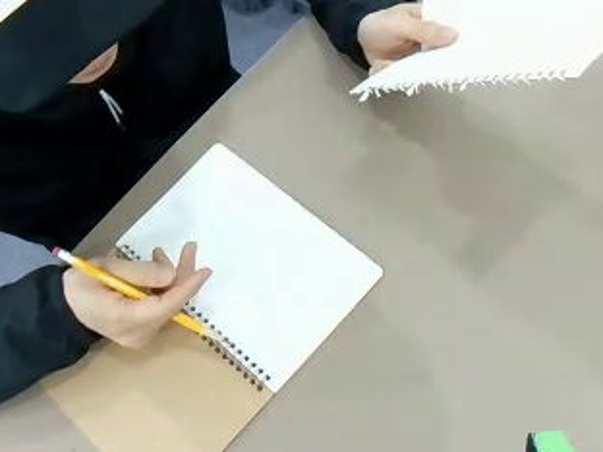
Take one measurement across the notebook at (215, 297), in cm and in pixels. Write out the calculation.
True span ≈ 27.8 cm
Opposite edges: (87, 435), (300, 206)
Span in pixels = √((300 - 87)² + (435 - 206)²) = 313 px
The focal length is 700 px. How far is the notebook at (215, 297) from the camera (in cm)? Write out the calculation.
Distance from the camera = focal length · true span / span in pixels = 700 · 27.8 / 313 = 62.2 cm
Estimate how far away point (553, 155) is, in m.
0.602
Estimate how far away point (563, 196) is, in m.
0.587
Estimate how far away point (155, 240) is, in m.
0.639
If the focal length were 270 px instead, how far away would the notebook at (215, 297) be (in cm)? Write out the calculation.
Distance from the camera = focal length · true span / span in pixels = 270 · 27.8 / 313 = 24.0 cm
